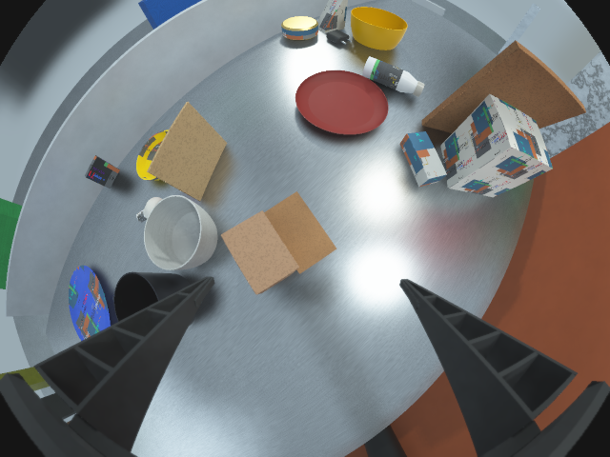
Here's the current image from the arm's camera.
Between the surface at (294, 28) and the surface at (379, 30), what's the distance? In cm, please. 18.3 cm
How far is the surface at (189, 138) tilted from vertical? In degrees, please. 13 degrees
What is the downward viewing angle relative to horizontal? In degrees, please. 80 degrees
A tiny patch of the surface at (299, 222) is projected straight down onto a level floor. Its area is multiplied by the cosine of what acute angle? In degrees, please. 0 degrees
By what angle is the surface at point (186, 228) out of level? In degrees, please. 0 degrees
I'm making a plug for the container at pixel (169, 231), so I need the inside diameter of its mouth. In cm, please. 8.9 cm
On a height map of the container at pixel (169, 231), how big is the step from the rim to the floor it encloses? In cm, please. 5.7 cm
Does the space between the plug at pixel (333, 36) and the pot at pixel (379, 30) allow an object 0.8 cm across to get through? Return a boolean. true
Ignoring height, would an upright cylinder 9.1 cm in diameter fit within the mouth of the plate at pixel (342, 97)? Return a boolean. true
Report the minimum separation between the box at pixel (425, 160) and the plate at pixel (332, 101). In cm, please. 4.0 cm
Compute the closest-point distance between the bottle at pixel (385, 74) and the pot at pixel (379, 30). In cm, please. 8.9 cm
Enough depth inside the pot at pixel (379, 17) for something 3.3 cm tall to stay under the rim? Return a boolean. true
